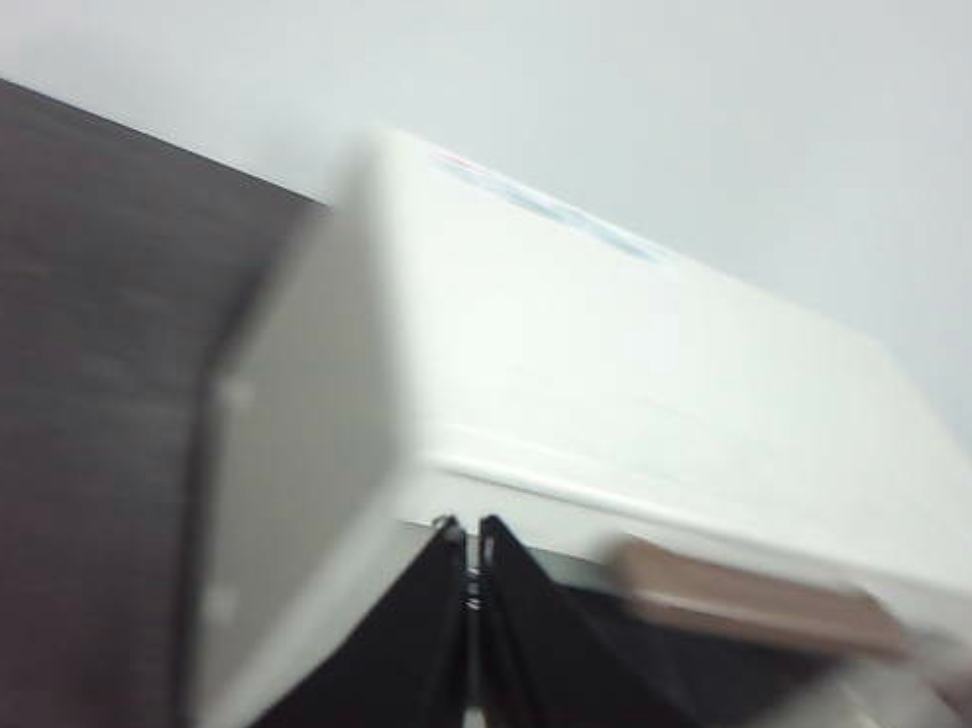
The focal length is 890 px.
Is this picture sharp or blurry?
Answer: It is quite blurry, as if the camera was moving.
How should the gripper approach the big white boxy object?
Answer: Slowly, avoiding bumps
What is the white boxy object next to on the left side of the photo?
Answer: It is next to a dark grey surface.
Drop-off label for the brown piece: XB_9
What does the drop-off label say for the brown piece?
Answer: The drop-off label for the brown piece says XB_9.
Do you need to move left to be aligned with the point @ (617, 428)?
Answer: no
